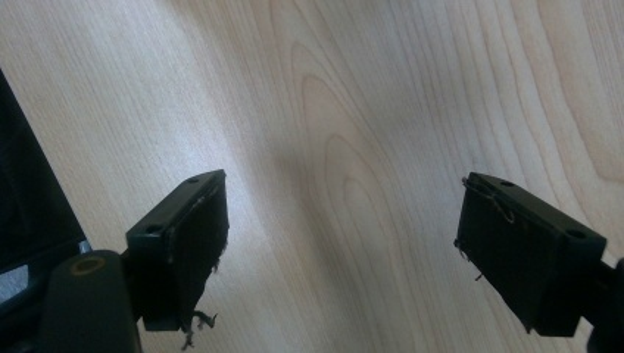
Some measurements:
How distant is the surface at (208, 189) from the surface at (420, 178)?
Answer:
The surface at (420, 178) and the surface at (208, 189) are 10.5 centimetres apart.
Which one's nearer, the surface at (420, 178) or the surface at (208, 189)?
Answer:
Of the surface at (208, 189) and the surface at (420, 178), the one nearer the lens is the surface at (208, 189).
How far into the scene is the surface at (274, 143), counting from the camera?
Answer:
The depth of the surface at (274, 143) is 15.0 centimetres.
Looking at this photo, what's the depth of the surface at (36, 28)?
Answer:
The camera is separated from the surface at (36, 28) by 14.0 centimetres.
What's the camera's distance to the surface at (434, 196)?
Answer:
From the lens, the surface at (434, 196) is about 15.6 centimetres away.
